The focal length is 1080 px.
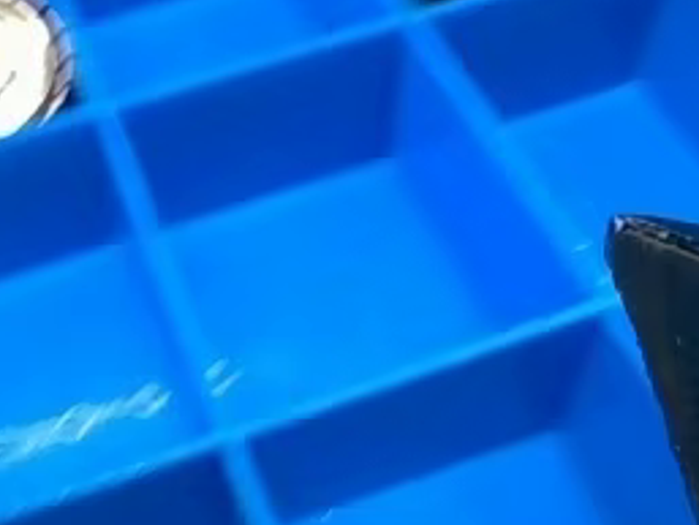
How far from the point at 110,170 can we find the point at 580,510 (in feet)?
0.30

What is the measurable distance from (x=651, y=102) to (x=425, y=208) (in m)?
0.05

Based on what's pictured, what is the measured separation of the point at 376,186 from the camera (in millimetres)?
211

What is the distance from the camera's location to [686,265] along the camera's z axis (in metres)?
0.10

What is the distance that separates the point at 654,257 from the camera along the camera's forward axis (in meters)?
0.10

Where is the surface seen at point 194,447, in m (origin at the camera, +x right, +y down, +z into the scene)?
(-0.020, 0.024, 0.144)

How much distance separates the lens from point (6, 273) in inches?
7.62

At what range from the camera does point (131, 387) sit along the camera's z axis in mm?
188

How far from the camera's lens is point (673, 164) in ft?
0.70

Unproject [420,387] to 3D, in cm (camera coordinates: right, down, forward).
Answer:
(0.9, 1.7, 15.6)

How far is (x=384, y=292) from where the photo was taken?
201 millimetres

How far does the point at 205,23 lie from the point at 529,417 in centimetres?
10.6

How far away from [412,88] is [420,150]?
1.3cm

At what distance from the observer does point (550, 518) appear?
0.589 feet

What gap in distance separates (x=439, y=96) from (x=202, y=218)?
0.167ft

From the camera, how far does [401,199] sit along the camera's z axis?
20.9cm

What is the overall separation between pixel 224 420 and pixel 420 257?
0.07m

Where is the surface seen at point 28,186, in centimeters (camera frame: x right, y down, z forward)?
(-5.4, -1.3, 18.0)
